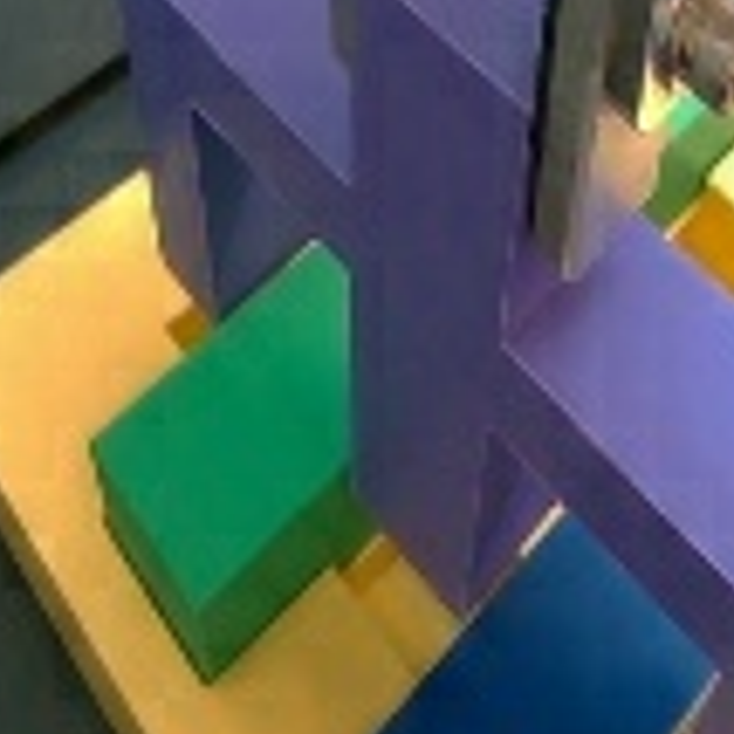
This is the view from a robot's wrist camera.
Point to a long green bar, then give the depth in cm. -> (236, 469), 21cm
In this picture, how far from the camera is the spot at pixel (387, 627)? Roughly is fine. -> 26cm
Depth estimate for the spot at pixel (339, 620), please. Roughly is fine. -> 23cm
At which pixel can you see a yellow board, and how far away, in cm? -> (30, 387), 25cm
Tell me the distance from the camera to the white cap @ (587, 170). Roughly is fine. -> can't see any white cap
